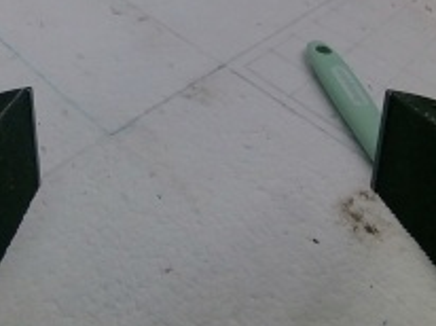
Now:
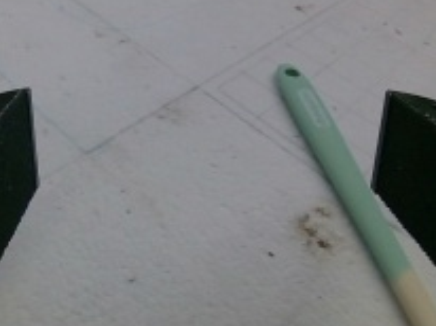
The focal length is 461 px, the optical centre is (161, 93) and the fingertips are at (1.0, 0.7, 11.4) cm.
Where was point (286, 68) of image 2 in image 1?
[317, 45]
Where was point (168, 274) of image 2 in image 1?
[206, 263]
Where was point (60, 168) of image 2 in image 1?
[83, 150]
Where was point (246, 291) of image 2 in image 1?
[292, 280]
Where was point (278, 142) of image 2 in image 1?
[313, 122]
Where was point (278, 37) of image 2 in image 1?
[304, 13]
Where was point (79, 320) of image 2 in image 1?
[113, 314]
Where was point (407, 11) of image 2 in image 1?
out of view
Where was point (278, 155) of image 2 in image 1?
[315, 136]
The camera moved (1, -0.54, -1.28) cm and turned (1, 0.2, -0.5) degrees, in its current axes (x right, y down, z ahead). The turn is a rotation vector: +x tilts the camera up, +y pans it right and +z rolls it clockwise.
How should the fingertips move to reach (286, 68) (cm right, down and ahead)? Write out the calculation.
Match in image 1: (317, 45)
Lens distortion: small
Without the rotation = (317, 45) rotated by (-1, -0.2, 0.5) degrees = (315, 55)
Disparity in x = 315 − 286 = 29 px
Pixels from centre = 315 − 161 = 154 px
Depth = (focal length × move right − pixels from centre × move ahead) / disparity = (461 × 1 − 154 × (-1.28)) / 29 = (461 − (-197.12)) / 29 = 658.12 / 29 = 22.7 cm
Right of the camera = (x − centre x) × depth / focal length = (286 − 161) × 22.7 / 461 = 6.2 cm
Down from the camera = (y − centre y) × depth / focal length = (68 − 93) × 22.7 / 461 = -1.2 cm
Offset = (right, down, depth) − fingertips = (6.2, -1.2, 22.7) − (1.0, 0.7, 11.4) = (5.2, -1.9, 11.3) cm
Is that point where the fingertips would close? no
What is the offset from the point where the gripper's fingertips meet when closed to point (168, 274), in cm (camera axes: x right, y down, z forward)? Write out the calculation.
Match in image 1: (206, 263)
Lens distortion: small
Without the rotation = (206, 263) rotated by (-1, -0.2, 0.5) degrees = (203, 273)
Disparity in x = 203 − 168 = 35 px
Pixels from centre = 203 − 161 = 42 px
Depth = (focal length × move right − pixels from centre × move ahead) / disparity = (461 × 1 − 42 × (-1.28)) / 35 = (461 − (-53.76)) / 35 = 514.76 / 35 = 14.7 cm
Right of the camera = (x − centre x) × depth / focal length = (168 − 161) × 14.7 / 461 = 0.2 cm
Down from the camera = (y − centre y) × depth / focal length = (274 − 93) × 14.7 / 461 = 5.8 cm
Offset = (right, down, depth) − fingertips = (0.2, 5.8, 14.7) − (1.0, 0.7, 11.4) = (-0.8, 5.1, 3.3) cm
Is that point where the fingertips would close? no
